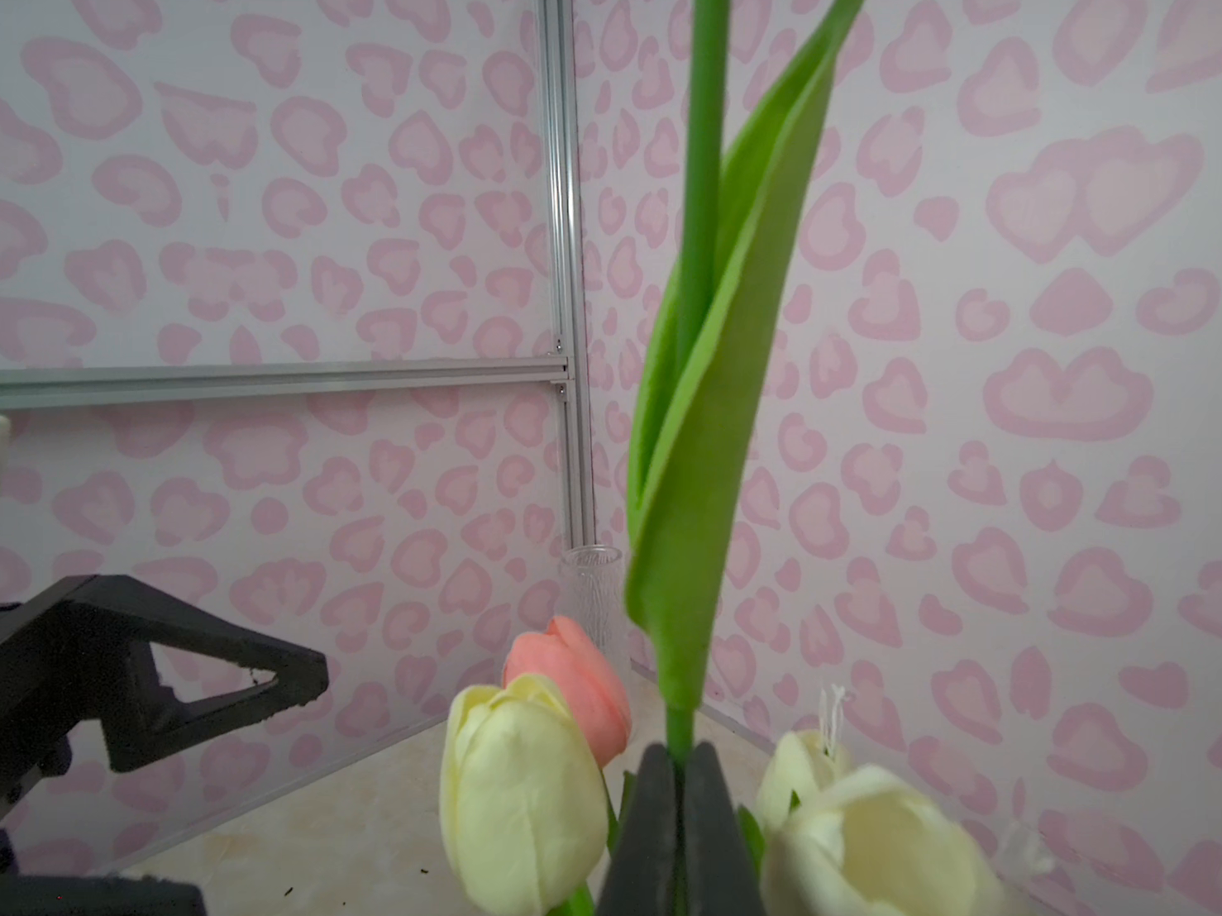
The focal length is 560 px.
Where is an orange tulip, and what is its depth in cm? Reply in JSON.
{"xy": [560, 655], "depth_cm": 17.4}
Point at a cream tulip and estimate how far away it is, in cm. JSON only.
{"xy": [522, 775], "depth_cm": 11.6}
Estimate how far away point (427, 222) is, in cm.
67.5
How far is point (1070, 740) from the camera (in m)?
0.423
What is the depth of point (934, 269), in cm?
45.9
